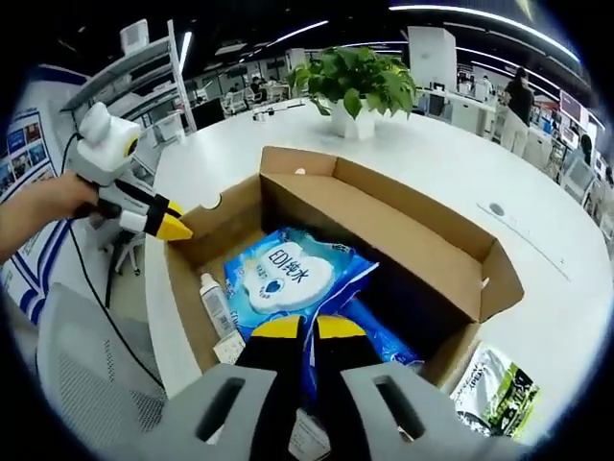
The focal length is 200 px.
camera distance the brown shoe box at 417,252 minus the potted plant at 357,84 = -0.248 m.
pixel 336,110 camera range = 0.517 m.
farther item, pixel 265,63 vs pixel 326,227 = Pixel 265,63.
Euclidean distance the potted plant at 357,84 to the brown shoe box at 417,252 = 0.457 m.
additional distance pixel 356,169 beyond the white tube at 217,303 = 0.128 m.
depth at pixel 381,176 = 0.284 m.
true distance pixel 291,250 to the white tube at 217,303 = 0.108 m.
